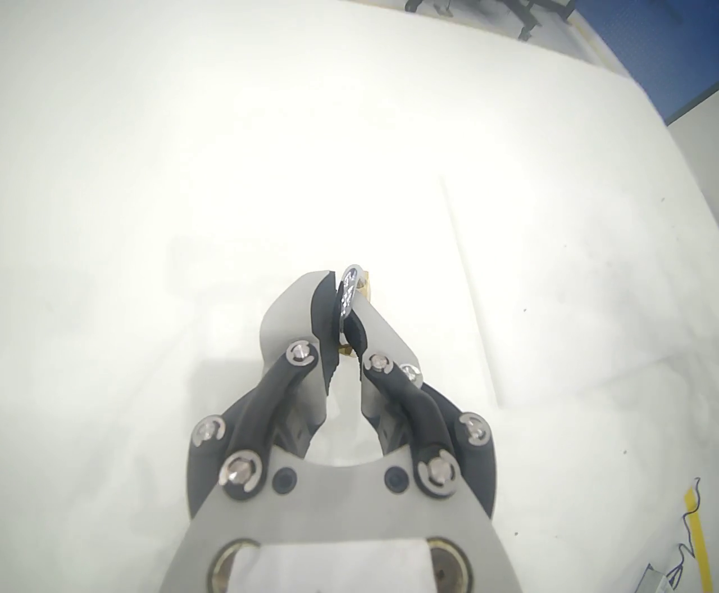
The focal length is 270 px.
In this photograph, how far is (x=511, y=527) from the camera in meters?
0.174

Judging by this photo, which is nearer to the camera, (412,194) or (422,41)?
(412,194)

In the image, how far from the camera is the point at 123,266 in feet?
0.513

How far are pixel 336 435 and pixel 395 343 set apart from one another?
3.64 inches

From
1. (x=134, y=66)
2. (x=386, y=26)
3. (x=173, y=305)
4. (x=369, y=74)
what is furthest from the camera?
(x=386, y=26)

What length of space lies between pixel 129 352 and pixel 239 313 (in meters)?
0.063

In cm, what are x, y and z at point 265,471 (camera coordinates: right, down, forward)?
(-1.9, 4.1, 6.1)

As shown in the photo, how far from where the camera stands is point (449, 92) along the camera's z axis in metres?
0.273

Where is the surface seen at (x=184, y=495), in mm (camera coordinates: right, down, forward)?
(-87, 105, 135)

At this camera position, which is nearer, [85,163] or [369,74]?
[85,163]

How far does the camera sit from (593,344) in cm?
23.0

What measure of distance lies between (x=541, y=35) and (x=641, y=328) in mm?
3013

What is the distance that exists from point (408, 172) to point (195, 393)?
0.227 meters

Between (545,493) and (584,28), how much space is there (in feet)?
12.139

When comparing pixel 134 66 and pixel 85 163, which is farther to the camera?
pixel 134 66

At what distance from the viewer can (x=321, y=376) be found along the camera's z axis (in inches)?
3.69

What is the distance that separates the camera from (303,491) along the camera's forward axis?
59mm

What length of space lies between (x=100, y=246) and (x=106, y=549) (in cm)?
16.5

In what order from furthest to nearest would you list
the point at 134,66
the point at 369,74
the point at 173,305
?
the point at 369,74
the point at 134,66
the point at 173,305

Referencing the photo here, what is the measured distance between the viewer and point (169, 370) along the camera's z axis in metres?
0.149

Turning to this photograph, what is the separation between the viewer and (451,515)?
5.5cm

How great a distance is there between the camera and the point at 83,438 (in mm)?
130

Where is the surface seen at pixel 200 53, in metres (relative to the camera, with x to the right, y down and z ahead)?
(-0.125, -0.206, 0.212)
